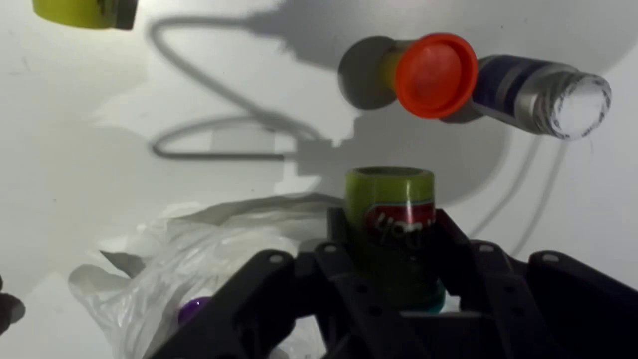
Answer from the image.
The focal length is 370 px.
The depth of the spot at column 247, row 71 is 247 millimetres.
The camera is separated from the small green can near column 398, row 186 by 147 millimetres.
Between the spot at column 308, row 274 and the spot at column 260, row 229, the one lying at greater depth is the spot at column 260, row 229.
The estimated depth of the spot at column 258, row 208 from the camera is 292 millimetres.
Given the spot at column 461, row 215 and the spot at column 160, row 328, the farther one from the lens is the spot at column 461, row 215.
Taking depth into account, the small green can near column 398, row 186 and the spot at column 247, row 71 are 150 millimetres apart.
